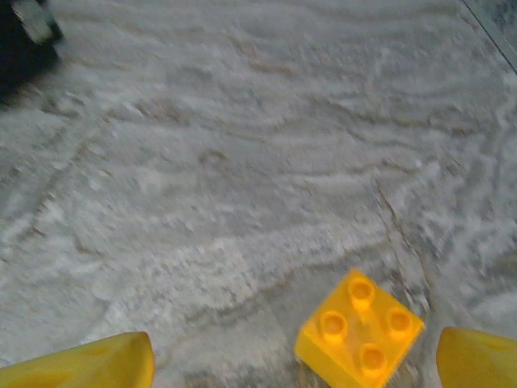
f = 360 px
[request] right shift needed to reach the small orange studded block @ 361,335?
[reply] Yes.
